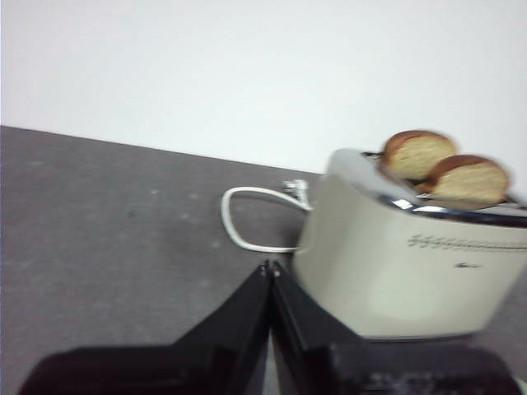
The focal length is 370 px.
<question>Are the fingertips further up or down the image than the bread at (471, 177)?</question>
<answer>down</answer>
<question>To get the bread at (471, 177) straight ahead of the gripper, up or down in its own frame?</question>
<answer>down</answer>
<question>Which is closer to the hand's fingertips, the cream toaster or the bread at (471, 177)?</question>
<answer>cream toaster</answer>
